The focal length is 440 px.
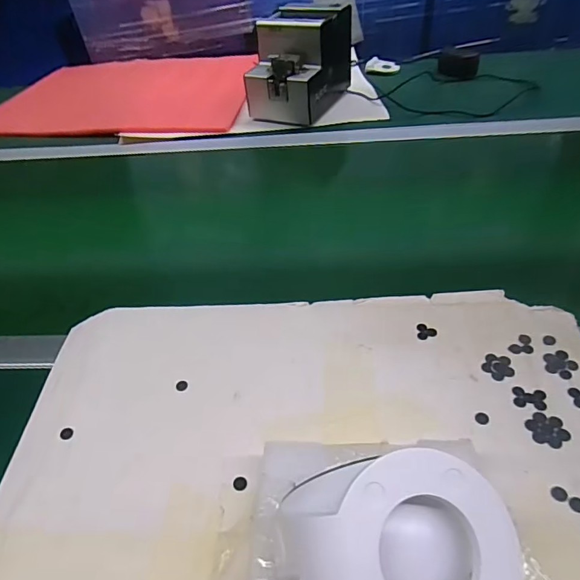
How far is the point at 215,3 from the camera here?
101.1 centimetres

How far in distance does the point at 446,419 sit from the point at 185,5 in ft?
3.478

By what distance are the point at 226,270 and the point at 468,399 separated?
0.990 meters

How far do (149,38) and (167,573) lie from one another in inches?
44.69

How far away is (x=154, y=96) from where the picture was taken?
93.5 centimetres

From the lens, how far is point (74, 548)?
0.307m

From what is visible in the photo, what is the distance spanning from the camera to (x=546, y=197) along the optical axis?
1.258m

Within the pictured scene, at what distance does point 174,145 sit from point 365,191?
0.593 meters

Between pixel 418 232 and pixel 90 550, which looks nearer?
pixel 90 550

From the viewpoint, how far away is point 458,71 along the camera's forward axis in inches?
36.33

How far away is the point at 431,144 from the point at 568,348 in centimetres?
93.0

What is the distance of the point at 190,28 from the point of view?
105.2 cm

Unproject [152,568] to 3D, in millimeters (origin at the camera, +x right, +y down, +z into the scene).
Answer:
(-94, 189, 296)

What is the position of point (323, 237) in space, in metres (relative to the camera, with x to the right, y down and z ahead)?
(0.095, -0.150, 1.268)

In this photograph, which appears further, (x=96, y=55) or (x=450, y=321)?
(x=96, y=55)

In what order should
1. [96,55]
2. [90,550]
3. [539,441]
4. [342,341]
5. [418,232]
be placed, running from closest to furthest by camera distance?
[90,550] → [539,441] → [342,341] → [96,55] → [418,232]

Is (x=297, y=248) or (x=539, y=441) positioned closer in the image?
(x=539, y=441)

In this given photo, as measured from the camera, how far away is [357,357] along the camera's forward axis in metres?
0.411

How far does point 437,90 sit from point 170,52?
655 mm

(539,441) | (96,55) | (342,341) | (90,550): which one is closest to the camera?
(90,550)

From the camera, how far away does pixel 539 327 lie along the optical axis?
0.419 metres

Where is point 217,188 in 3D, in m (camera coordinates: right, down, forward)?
(-0.200, -0.277, 1.215)

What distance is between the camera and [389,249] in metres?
1.306
